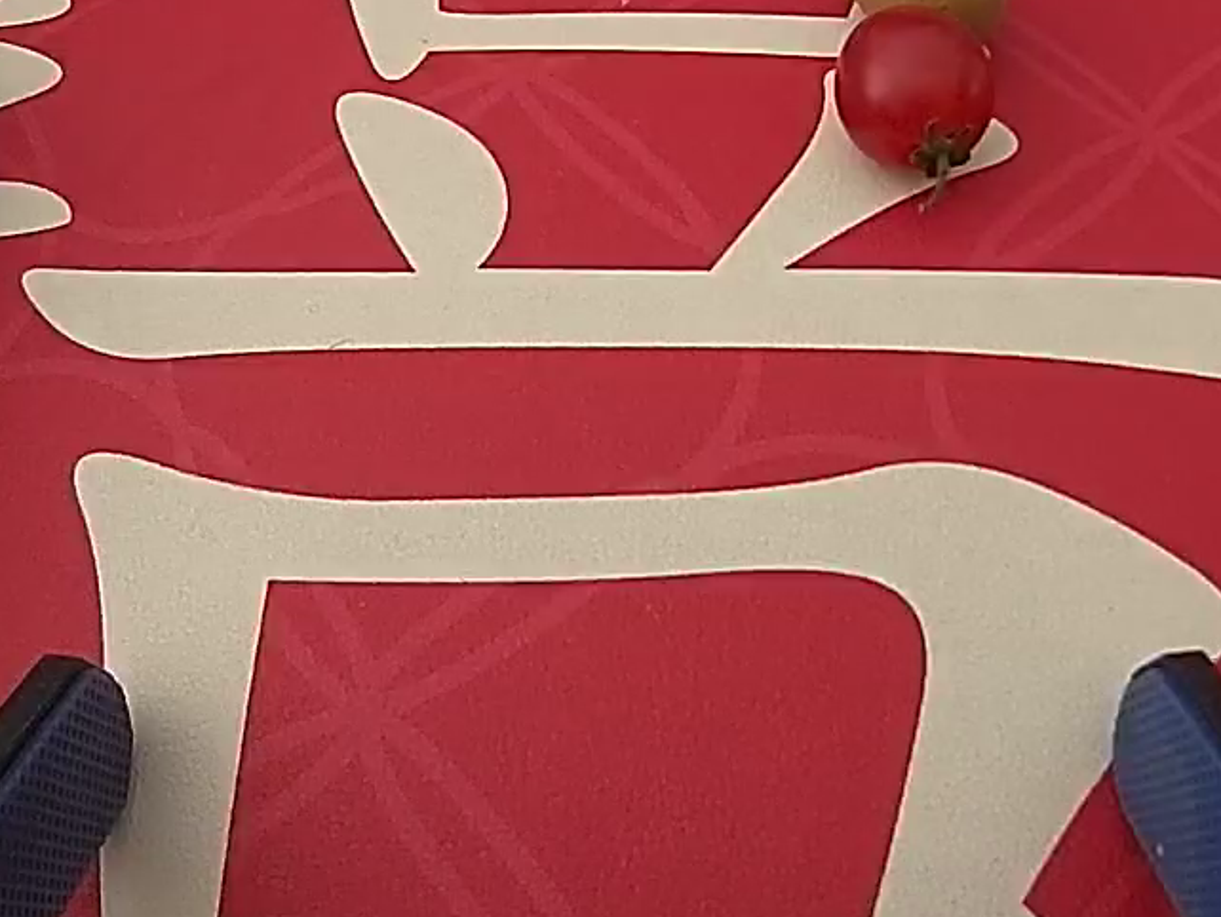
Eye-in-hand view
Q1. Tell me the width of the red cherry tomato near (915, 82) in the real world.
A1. Somewhere near 21 mm.

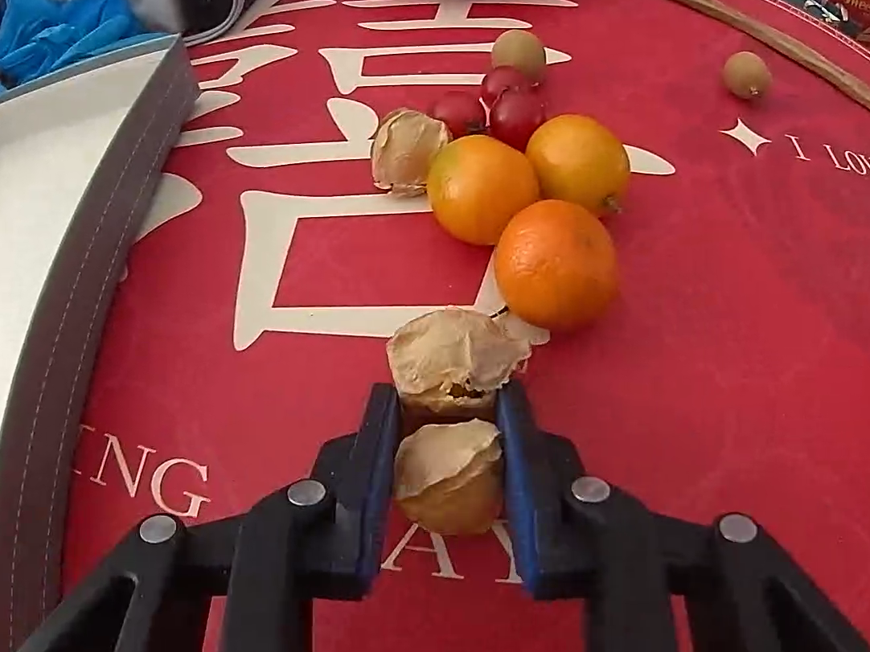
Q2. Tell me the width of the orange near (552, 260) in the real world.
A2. Somewhere near 33 mm.

